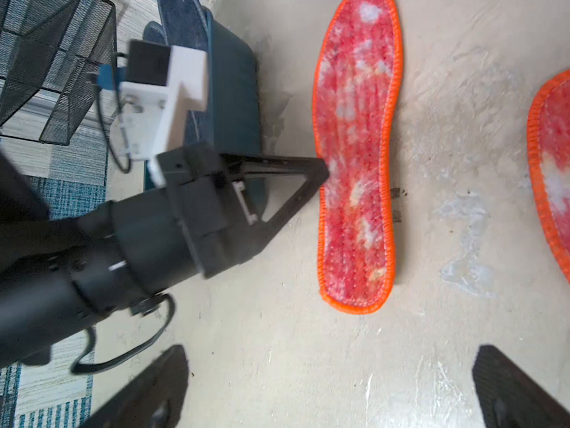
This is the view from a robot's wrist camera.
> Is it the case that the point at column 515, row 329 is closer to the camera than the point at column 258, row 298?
Yep
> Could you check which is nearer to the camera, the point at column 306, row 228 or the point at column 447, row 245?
The point at column 447, row 245
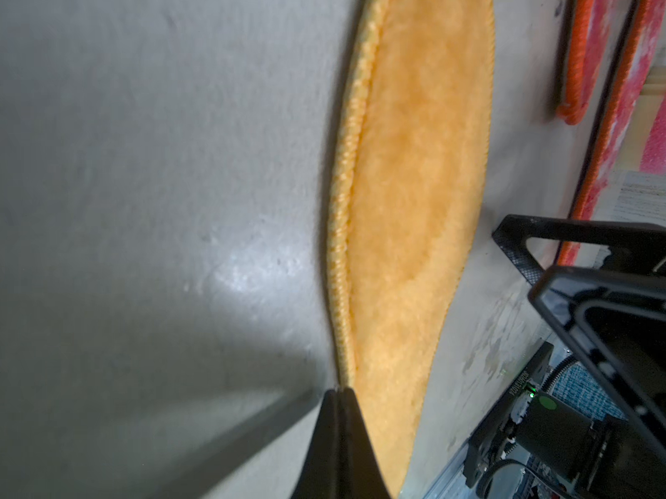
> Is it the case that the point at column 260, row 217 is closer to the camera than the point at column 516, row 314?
Yep
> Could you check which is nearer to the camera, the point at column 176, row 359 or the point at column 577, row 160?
The point at column 176, row 359
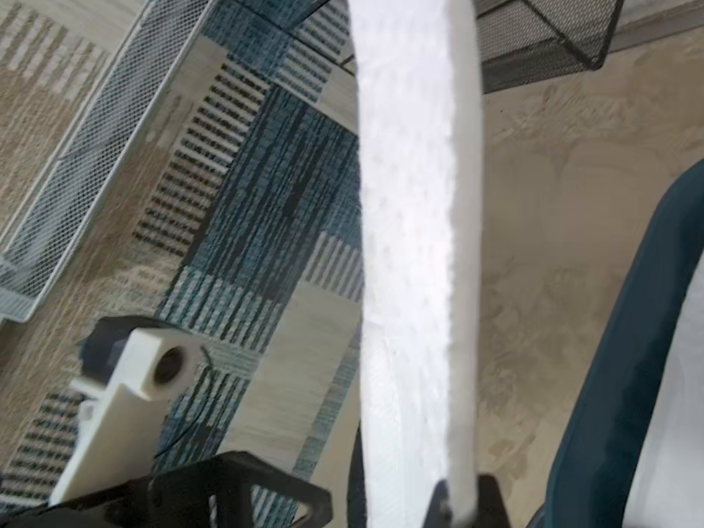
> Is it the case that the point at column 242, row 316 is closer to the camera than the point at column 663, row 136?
Nope
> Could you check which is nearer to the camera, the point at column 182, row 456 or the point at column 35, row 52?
The point at column 35, row 52
